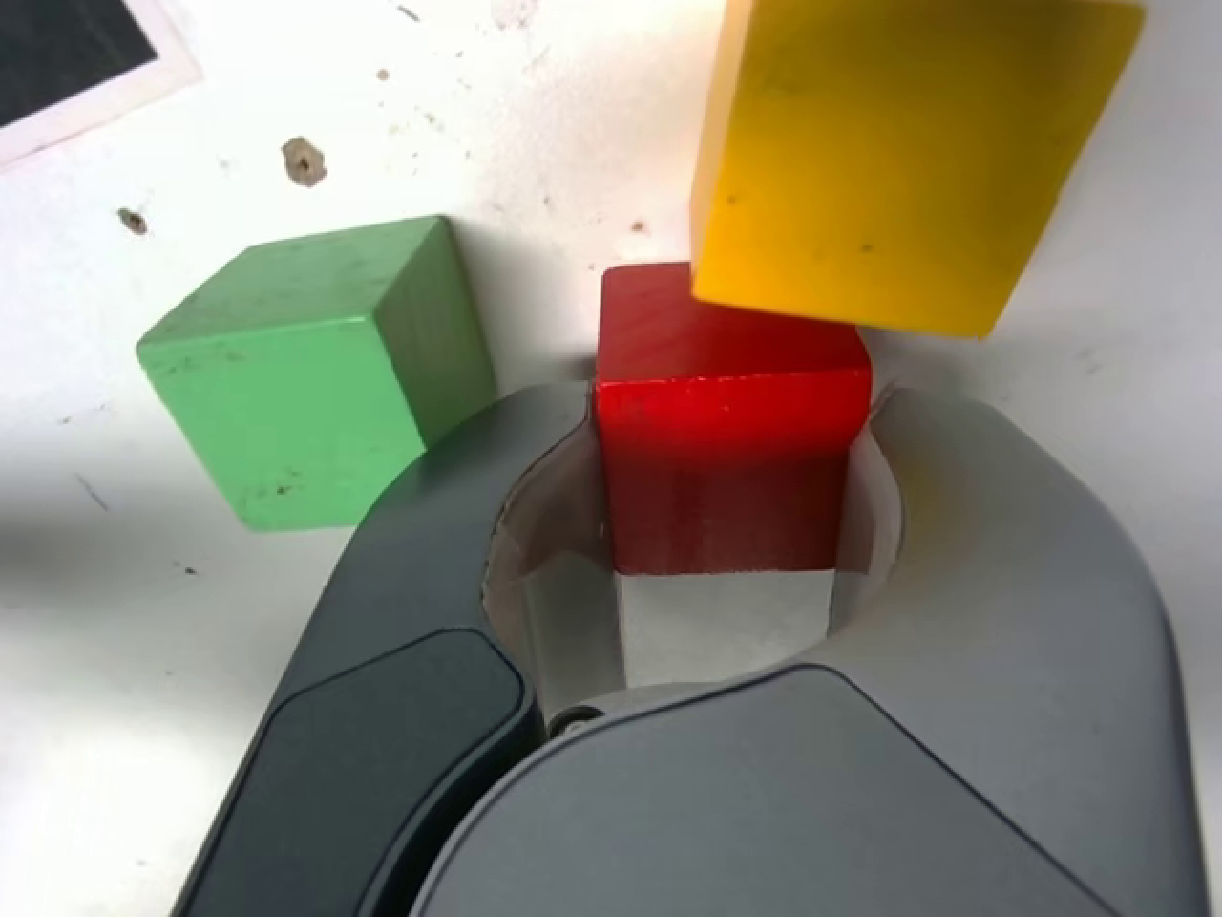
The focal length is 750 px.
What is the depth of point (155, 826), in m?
0.308
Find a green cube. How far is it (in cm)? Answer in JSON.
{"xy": [316, 367], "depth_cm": 11.0}
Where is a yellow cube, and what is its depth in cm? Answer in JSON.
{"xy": [913, 157], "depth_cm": 8.5}
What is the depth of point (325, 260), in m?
0.126
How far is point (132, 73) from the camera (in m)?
0.125
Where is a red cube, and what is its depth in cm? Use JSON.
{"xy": [732, 428], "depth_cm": 11.0}
